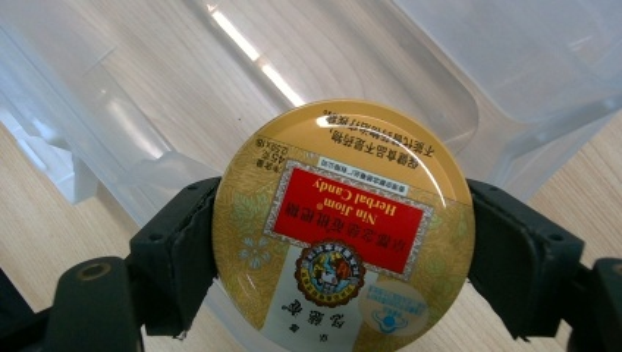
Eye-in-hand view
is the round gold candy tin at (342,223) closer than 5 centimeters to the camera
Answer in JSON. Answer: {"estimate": false}
